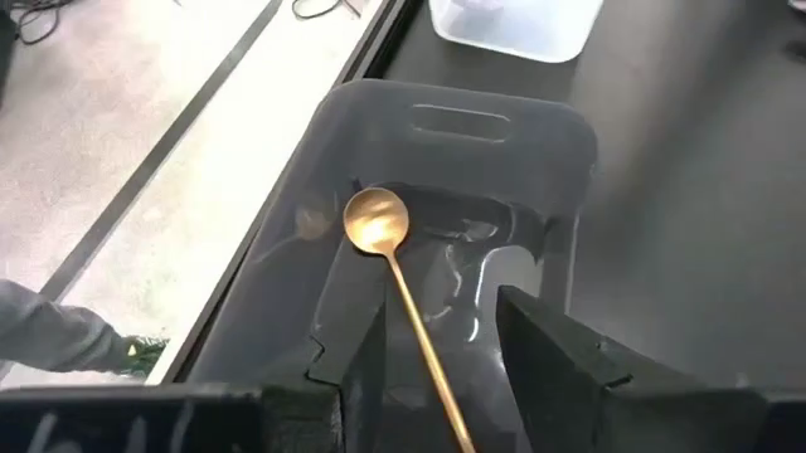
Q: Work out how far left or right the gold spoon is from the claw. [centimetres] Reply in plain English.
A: It's 2.9 cm to the left.
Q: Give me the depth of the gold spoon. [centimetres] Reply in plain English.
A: The camera is 24.5 cm from the gold spoon.
